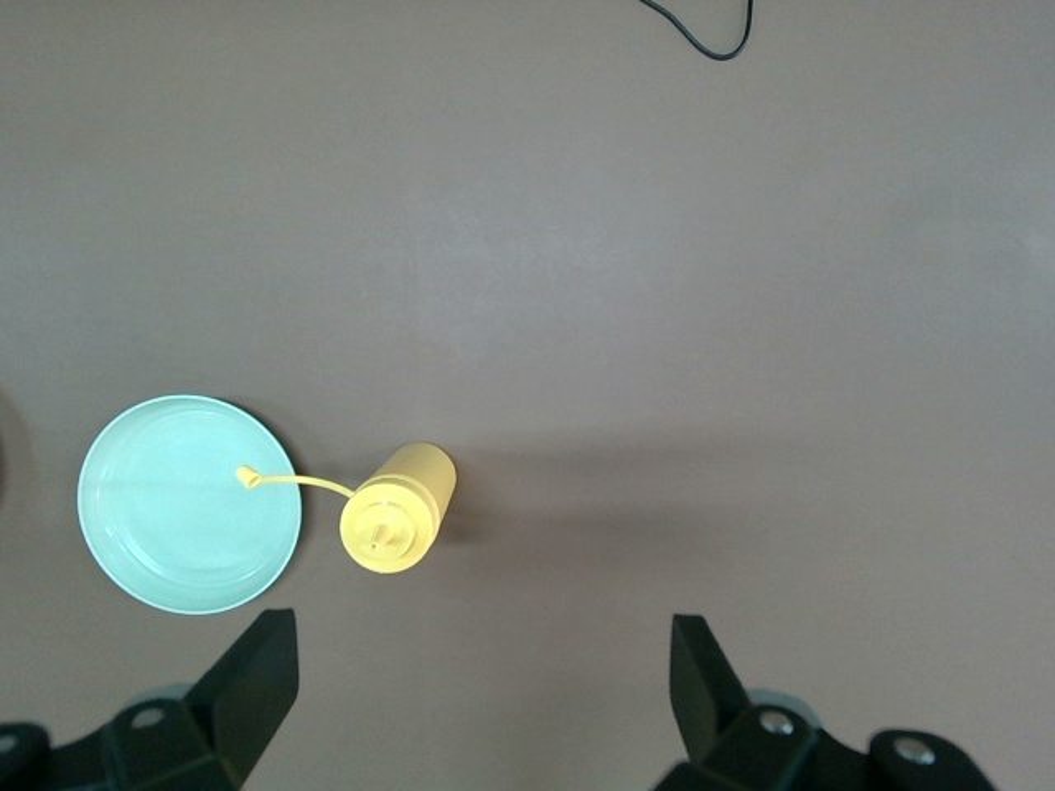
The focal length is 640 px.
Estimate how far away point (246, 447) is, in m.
0.570
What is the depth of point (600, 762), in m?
0.605
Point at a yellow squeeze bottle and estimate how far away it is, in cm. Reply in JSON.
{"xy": [393, 514], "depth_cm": 41.1}
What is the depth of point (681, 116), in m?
0.552
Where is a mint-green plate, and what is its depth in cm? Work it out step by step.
Location: (192, 542)
Endpoints: (78, 505), (300, 505)
Size in pixels = 300 - 78 = 222 px
Real size: about 19.7 cm
Distance from the camera = focal length * real size / size in pixels = 640 * 19.7 / 222 = 56.8 cm
